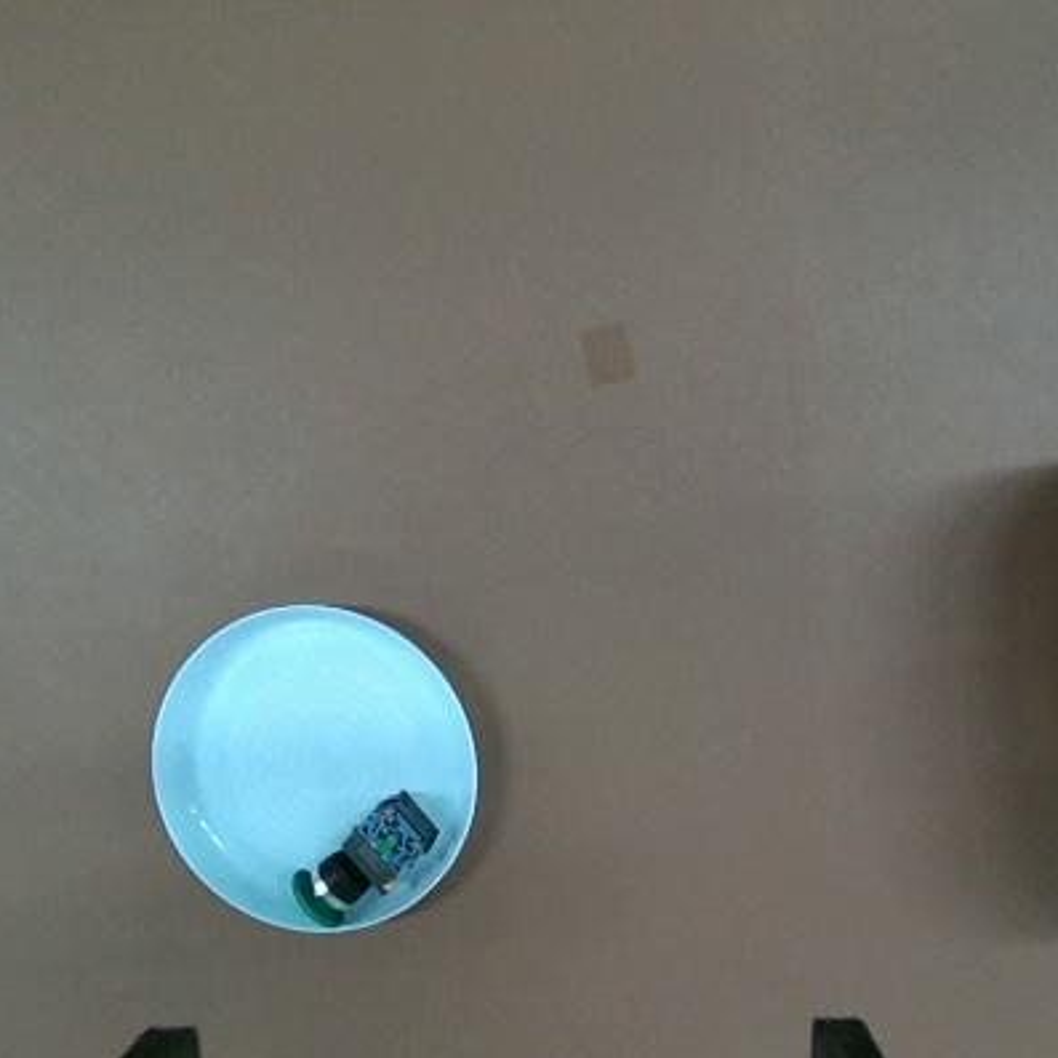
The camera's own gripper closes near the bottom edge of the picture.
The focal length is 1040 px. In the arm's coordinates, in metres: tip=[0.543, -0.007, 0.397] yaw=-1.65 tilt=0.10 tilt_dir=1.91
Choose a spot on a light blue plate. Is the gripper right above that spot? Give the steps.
Light blue plate: at (307, 712)
Where the gripper would land: (631, 666)
Offset right in the image: about -0.183 m
Offset up in the image: about -0.025 m
Image right, in the arm's axes = (cos(yaw), sin(yaw)) = (cos(-1.65), sin(-1.65)) = (-0.079, -0.997)
Image up, in the arm's axes = (-sin(yaw), cos(yaw)) = (0.997, -0.079)
Move = offset right * image right + offset up * image up = -0.183 * (-0.079, -0.997) + (-0.025) * (0.997, -0.079) = (-0.010, 0.184) m
Target = tip + move = (0.543, -0.007) + (-0.010, 0.184) = (0.533, 0.177) m
Length of the move = sqrt((-0.010)^2 + 0.184^2) = 0.184 m
Lined up (within 0.02 m)? 0.184 >= 0.02, so no
